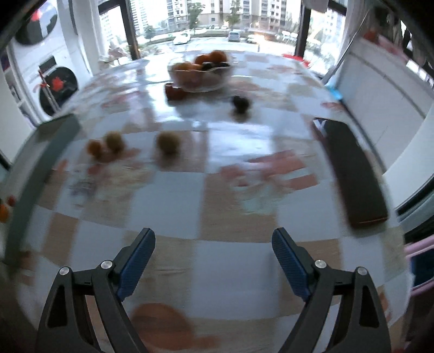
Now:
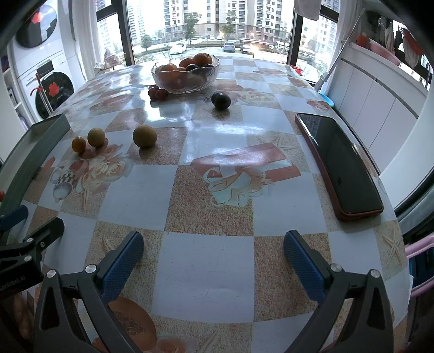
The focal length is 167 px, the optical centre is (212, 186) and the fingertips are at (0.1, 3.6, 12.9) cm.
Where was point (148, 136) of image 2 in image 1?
[172, 141]
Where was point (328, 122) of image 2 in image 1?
[343, 128]
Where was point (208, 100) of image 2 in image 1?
[225, 100]
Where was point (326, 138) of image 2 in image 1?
[341, 146]
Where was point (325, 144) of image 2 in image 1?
[340, 152]
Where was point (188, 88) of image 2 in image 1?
[205, 87]
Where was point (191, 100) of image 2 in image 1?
[208, 100]
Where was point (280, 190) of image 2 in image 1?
[301, 199]
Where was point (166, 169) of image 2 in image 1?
[193, 176]
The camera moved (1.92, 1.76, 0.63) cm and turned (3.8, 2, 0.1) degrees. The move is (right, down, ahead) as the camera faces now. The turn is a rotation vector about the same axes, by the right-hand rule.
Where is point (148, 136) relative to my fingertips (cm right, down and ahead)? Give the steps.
Same point in image 1: (172, 141)
Lens distortion: too large to triangulate
Estimated depth ≈ 15.9 cm
Right of the camera ≈ -6.7 cm
Down from the camera ≈ -5.2 cm
From the fingertips = (right, down, depth) - fingertips = (-6.7, -5.2, 15.9) - (0.1, 3.6, 12.9) = (-6.8, -8.8, 3.0) cm
Would the fingertips close on that exact spot? no
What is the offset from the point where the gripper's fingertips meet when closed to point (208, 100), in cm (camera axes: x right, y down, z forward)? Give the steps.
Same point in image 1: (225, 100)
Lens distortion: large, but it mostly cancels out here
Without the rotation = (225, 100) rotated by (-3.8, -2, -0.1) degrees = (219, 114)
Parallax in y = 114 - 100 = 14 px
Pixels from centre = 114 - 186 = -72 px
Depth = (focal length * move down - pixels from centre * move ahead) / parallax = (167 * 1.76 - (-72) * 0.63) / 14 = (293.92 - (-45.36)) / 14 = 339.28 / 14 = 24.2 cm
Right of the camera ≈ -0.7 cm
Down from the camera ≈ -13.7 cm
From the fingertips = (right, down, depth) - fingertips = (-0.7, -13.7, 24.2) - (0.1, 3.6, 12.9) = (-0.8, -17.3, 11.3) cm
Would the fingertips close on that exact spot? no
